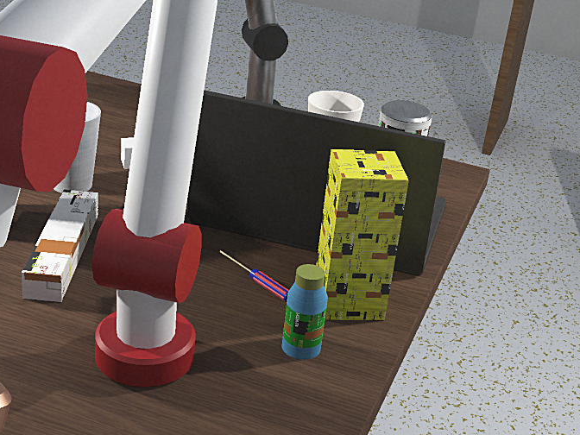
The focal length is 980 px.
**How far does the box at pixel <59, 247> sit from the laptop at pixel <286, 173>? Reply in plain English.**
roughly 27.9 cm

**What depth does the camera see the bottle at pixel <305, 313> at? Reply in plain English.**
It's about 102.0 cm away.

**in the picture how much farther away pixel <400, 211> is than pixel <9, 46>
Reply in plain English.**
By about 55.6 cm.

